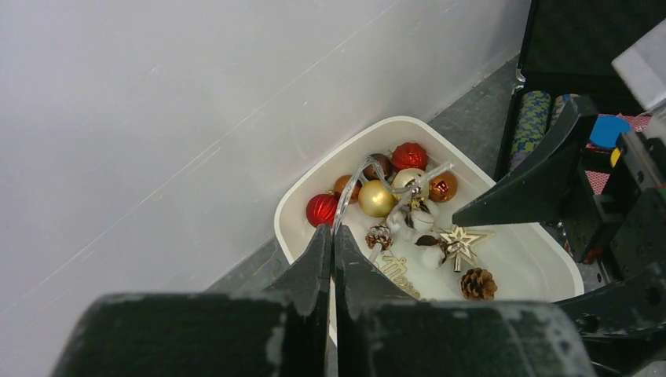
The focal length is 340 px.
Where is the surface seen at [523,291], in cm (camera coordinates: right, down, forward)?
(23.7, 13.0, 43.3)

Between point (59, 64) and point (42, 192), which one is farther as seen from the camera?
point (42, 192)

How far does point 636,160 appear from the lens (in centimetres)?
16.9

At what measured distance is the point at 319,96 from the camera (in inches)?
16.90

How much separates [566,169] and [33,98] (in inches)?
15.48

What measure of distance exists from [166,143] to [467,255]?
0.402 m

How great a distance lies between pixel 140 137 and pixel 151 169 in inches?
1.76

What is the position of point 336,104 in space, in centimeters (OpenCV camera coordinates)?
(-0.3, -11.4, 45.7)

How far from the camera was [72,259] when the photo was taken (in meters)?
0.393

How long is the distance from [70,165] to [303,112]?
0.250 m

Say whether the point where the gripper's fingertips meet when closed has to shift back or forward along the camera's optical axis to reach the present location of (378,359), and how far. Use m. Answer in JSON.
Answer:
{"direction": "back", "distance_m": 0.118}

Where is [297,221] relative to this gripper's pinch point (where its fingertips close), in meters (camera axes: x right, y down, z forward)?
(-0.063, 0.032, 0.391)

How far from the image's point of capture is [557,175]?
21.9cm

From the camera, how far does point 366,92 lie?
1.546ft

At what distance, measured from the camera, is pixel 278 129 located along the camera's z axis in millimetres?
430

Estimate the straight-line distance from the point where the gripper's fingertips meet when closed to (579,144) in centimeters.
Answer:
16.1

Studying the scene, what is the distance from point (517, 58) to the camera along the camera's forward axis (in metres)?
0.581

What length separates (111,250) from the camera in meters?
0.415

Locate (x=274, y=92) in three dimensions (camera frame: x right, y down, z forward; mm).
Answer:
(-73, -112, 388)

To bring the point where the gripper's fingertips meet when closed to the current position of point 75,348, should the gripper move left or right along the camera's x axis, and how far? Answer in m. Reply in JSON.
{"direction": "left", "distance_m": 0.021}

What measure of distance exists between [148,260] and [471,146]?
508mm

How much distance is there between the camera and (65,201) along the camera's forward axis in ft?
1.111

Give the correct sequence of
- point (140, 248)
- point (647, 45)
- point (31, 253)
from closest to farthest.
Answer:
point (647, 45) → point (31, 253) → point (140, 248)

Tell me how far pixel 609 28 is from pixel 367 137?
342 millimetres

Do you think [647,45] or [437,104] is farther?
[437,104]

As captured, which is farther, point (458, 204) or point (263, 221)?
point (263, 221)

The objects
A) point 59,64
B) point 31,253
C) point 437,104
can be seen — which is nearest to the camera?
point 59,64
